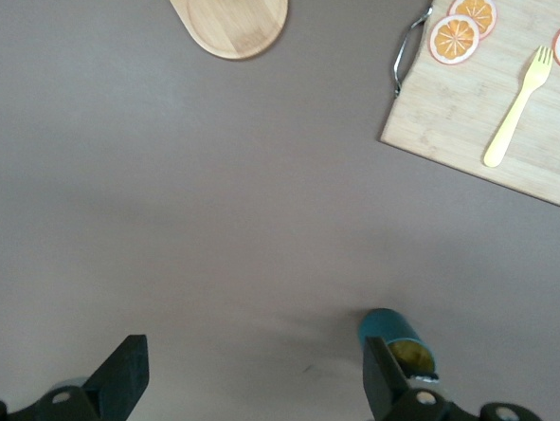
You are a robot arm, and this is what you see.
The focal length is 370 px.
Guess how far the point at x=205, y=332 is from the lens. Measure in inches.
21.6

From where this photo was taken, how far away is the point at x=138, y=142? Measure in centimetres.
51.1

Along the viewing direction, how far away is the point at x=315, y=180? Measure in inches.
20.2

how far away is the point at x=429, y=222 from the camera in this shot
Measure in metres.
0.516

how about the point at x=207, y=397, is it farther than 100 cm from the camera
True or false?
False

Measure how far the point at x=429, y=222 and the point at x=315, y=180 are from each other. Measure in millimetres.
172

